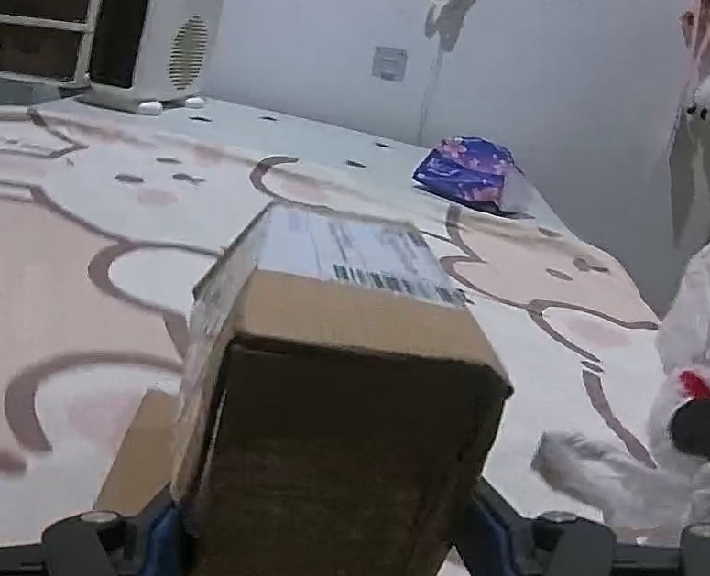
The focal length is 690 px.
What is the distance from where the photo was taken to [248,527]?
114 mm

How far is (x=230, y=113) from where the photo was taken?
1.042 meters

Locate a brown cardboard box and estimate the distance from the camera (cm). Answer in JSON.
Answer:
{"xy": [342, 394], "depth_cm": 10.7}

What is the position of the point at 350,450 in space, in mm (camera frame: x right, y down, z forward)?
(-1, 27, 111)

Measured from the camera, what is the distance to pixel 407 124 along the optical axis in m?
1.189

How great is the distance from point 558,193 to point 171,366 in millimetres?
1045

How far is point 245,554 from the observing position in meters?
0.115

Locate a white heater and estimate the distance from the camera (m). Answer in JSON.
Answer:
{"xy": [158, 27], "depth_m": 0.843}

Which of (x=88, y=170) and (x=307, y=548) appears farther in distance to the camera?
(x=88, y=170)

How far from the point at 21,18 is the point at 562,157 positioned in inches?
37.50

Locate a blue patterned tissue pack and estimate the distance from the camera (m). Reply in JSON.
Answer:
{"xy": [465, 169], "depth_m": 0.784}

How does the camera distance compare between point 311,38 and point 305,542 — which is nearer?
point 305,542

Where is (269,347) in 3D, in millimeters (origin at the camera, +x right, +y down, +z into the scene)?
(-13, 9, 103)

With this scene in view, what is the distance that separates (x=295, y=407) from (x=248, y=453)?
0.037 feet

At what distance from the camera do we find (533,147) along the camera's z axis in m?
1.185

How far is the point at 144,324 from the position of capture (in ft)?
1.036

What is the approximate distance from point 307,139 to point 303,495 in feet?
2.889

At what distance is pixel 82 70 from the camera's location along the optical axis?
96.2 cm

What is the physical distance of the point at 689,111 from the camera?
1.112 metres

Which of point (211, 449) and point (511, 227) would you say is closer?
point (211, 449)
